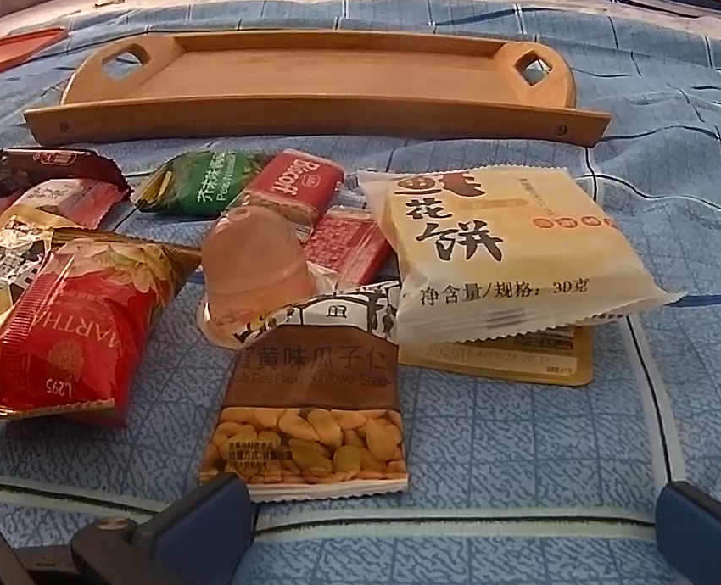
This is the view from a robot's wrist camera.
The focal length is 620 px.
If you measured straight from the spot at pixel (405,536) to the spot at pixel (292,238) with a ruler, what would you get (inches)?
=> 4.0 inches
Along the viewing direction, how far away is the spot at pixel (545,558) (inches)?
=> 5.1 inches
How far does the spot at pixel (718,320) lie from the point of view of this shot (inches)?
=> 7.9 inches
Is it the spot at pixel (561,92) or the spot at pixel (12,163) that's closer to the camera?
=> The spot at pixel (12,163)
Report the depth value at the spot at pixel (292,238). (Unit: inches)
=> 7.9 inches
